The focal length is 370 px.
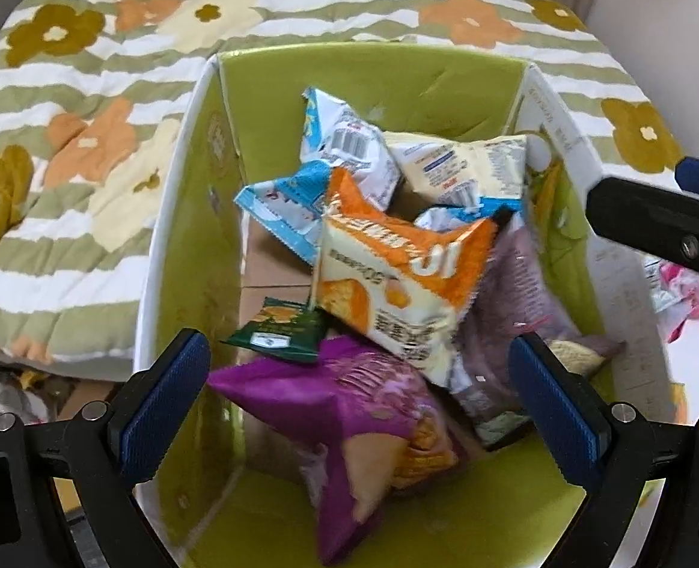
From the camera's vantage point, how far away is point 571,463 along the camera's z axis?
69 mm

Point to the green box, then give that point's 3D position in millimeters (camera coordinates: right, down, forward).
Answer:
(217, 284), at (-81, 1, 218)

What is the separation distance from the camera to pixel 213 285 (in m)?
0.211

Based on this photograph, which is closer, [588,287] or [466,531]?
[466,531]

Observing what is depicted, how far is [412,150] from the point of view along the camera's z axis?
22.9 centimetres

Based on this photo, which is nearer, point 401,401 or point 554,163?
point 401,401

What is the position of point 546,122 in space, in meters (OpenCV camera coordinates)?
(0.148, -0.116, 0.229)

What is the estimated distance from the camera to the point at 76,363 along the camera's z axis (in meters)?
0.448

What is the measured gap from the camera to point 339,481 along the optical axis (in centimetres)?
14.2

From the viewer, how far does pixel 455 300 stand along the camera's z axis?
0.571 ft

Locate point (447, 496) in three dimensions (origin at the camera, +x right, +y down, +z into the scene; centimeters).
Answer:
(5.7, 13.0, 19.2)

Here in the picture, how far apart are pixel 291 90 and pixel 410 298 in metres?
0.168

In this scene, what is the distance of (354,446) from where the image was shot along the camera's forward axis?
0.474 feet

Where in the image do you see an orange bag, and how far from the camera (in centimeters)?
(409, 277), 17.5 centimeters

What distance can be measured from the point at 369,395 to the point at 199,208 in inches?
5.29

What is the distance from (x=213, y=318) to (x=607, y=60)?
3.780ft

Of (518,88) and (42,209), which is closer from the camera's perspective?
(518,88)

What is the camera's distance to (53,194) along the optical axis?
0.495 meters

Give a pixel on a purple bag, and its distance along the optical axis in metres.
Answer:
(354, 428), 0.147 metres

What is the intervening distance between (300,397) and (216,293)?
0.093m
